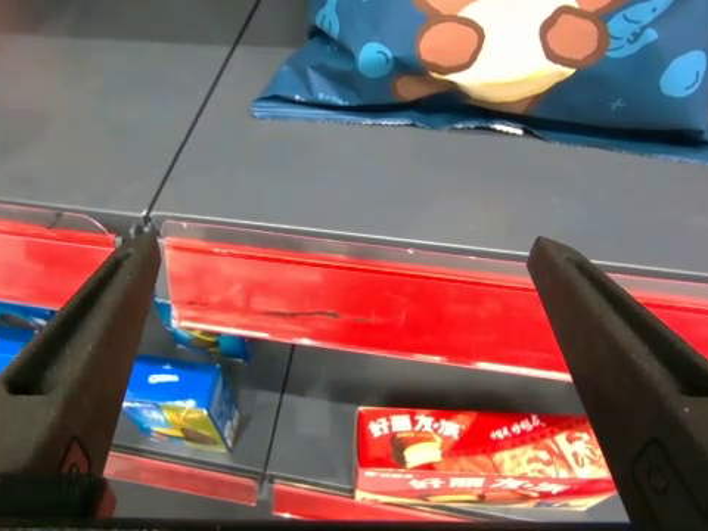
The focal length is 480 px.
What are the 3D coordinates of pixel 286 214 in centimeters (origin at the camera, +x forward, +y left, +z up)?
(18.9, 2.7, 2.0)

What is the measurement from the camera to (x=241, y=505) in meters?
0.501

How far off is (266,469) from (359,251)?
40.0 centimetres

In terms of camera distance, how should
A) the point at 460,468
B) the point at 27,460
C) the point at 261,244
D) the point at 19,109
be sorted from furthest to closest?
the point at 460,468 → the point at 19,109 → the point at 261,244 → the point at 27,460

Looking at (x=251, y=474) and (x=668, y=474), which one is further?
(x=251, y=474)

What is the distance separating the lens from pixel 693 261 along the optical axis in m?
0.180

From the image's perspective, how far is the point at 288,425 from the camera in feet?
1.728

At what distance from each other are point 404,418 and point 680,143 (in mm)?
315

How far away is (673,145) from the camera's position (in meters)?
0.211

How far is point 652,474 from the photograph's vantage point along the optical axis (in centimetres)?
8.1

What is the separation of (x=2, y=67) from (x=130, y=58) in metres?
0.075

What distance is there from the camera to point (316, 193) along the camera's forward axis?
0.195m

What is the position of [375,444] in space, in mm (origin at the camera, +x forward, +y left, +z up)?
(433, -18, -160)

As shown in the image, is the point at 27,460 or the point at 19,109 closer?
the point at 27,460

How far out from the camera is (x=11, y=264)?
20.0 cm

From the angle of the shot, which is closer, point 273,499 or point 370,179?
point 370,179

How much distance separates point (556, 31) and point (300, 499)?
1.548 feet

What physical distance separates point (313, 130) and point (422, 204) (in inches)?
2.47

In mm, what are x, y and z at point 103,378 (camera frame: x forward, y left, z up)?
(84, 45, -20)

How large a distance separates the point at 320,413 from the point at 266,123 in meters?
0.390

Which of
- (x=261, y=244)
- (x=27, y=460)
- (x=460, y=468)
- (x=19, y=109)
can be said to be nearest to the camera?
(x=27, y=460)

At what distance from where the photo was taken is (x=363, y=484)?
0.446 meters

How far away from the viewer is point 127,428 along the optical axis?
0.510 metres
